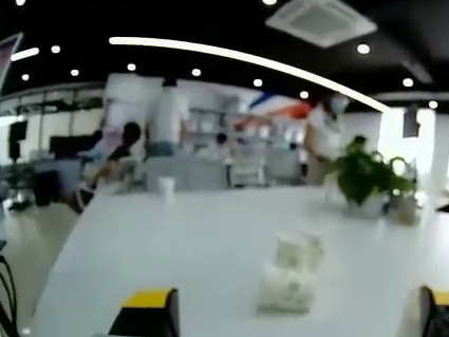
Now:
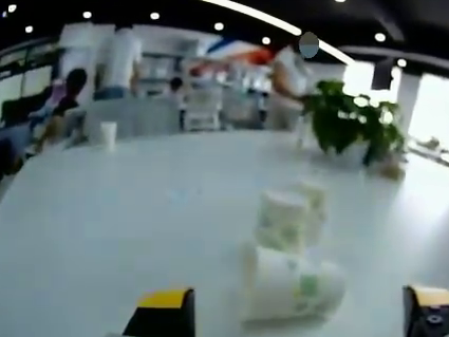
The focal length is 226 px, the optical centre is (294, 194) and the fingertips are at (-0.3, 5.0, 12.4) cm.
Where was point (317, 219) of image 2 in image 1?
[318, 254]
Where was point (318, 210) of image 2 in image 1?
[318, 248]
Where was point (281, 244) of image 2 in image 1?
[288, 274]
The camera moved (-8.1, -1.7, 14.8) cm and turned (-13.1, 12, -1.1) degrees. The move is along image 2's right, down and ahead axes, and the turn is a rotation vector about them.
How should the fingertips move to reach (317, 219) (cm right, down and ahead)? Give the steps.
Match in image 1: (318, 254)
Lens distortion: small
With the camera's turn undone = (318, 254) rotated by (13.1, -12, 1.1) degrees = (270, 201)
Shift in x = 270 - 317 = -47 px
Pixels from centre = 270 - 294 = -24 px
Depth = (focal length · move right - pixels from centre · move ahead) / shift = (226 · (-8.1) - (-24) · 14.8) / (-47) = (-1830.6 - (-355.2)) / (-47) = -1475.4 / (-47) = 31.4 cm
Right of the camera = (x - centre x) · depth / focal length = (317 - 294) · 31.4 / 226 = 3.2 cm
Down from the camera = (y - centre y) · depth / focal length = (219 - 194) · 31.4 / 226 = 3.5 cm
Offset = (right, down, depth) - fingertips = (3.2, 3.5, 31.4) - (-0.3, 5.0, 12.4) = (3.5, -1.5, 19.0) cm
Is that point where the fingertips would close? no
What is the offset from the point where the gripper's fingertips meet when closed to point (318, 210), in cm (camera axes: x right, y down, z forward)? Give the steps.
Match in image 1: (318, 248)
Lens distortion: small
With the camera's turn undone = (318, 248) rotated by (13.1, -12, 1.1) degrees = (270, 195)
Shift in x = 270 - 318 = -48 px
Pixels from centre = 270 - 294 = -24 px
Depth = (focal length · move right - pixels from centre · move ahead) / shift = (226 · (-8.1) - (-24) · 14.8) / (-48) = (-1830.6 - (-355.2)) / (-48) = -1475.4 / (-48) = 30.7 cm
Right of the camera = (x - centre x) · depth / focal length = (318 - 294) · 30.7 / 226 = 3.3 cm
Down from the camera = (y - centre y) · depth / focal length = (210 - 194) · 30.7 / 226 = 2.2 cm
Offset = (right, down, depth) - fingertips = (3.3, 2.2, 30.7) - (-0.3, 5.0, 12.4) = (3.6, -2.8, 18.3) cm
Is that point where the fingertips would close? no
